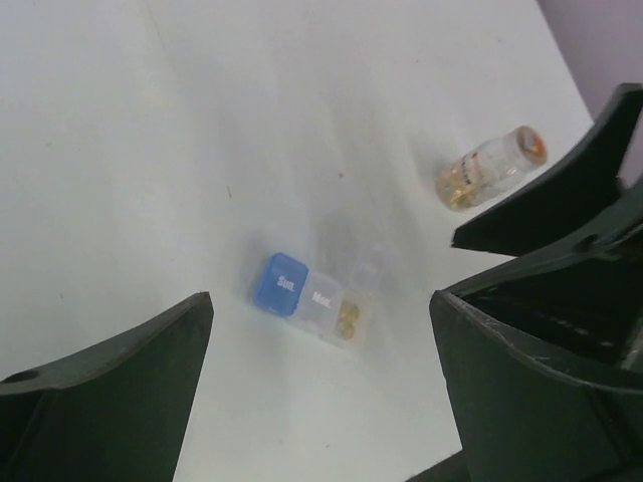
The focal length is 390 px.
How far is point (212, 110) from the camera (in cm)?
30.3
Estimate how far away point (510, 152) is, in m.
0.334
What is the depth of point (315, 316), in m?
0.269
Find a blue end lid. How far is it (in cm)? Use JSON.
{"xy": [279, 286], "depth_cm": 26.0}
